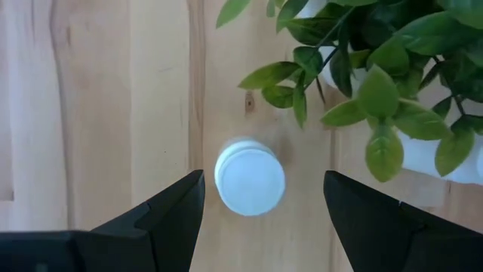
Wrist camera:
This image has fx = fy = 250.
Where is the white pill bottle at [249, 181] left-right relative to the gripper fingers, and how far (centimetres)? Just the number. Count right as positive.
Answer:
-0.7
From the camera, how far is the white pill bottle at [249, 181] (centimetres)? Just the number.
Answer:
12.4
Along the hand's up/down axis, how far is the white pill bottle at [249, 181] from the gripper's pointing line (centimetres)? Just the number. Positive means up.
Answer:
-0.8
